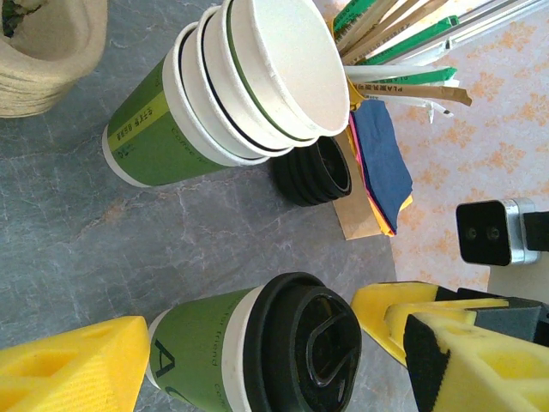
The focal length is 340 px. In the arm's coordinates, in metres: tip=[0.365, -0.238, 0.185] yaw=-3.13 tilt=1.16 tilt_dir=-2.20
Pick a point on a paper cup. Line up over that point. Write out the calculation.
Paper cup: at (285, 46)
Where the gripper would land: (37, 335)
Error right in the picture ≈ 0.031 m
Error up in the picture ≈ 0.140 m
Picture right, in the arm's axes = (cos(yaw), sin(yaw)) = (cos(-3.13), sin(-3.13)) = (-1.000, -0.012)
Picture up, in the arm's axes = (-sin(yaw), cos(yaw)) = (0.012, -1.000)
Move = error right * picture right + error up * picture up = 0.031 * (-1.000, -0.012) + 0.140 * (0.012, -1.000) = (-0.029, -0.140) m
New position = tip + move = (0.365, -0.238) + (-0.029, -0.140) = (0.336, -0.378) m
Length of the move = sqrt((-0.029)^2 + (-0.140)^2) = 0.143 m
Lined up already (within 0.02 m)? 0.143 >= 0.02, so no
